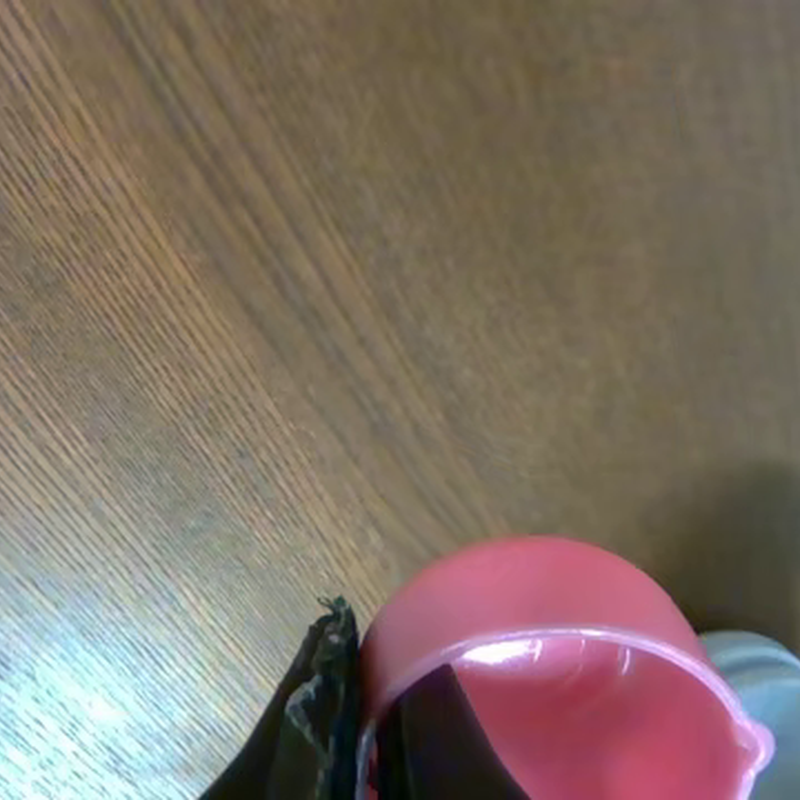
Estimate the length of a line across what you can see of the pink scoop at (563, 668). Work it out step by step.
Actual size ≈ 4.0 cm
Endpoints: (365, 668), (712, 668)
Size in the image = 712 - 365 = 347 px
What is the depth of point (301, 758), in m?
0.060
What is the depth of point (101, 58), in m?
0.158
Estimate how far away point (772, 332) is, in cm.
26.6
